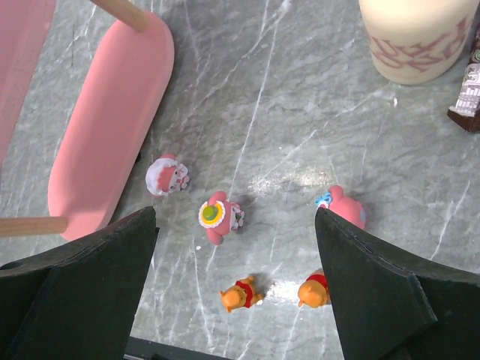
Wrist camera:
The remaining forward travel before the fingers are even with the pink toy at (217, 216) is 9.2 cm.
The lateral correction needed for the pink toy at (217, 216) is to the left.
